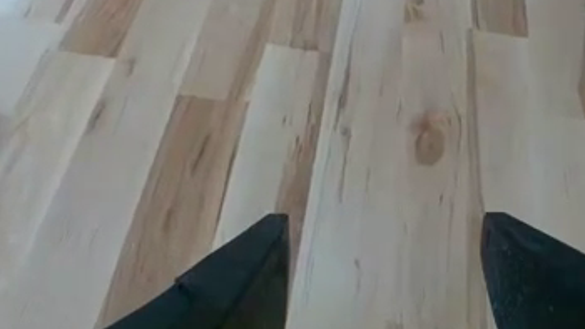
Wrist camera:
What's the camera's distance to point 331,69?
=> 34.2cm
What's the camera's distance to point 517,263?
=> 8.6cm
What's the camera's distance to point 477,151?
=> 31.2cm
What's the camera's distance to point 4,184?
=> 29.7cm
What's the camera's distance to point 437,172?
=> 30.4cm
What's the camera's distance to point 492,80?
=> 33.9cm
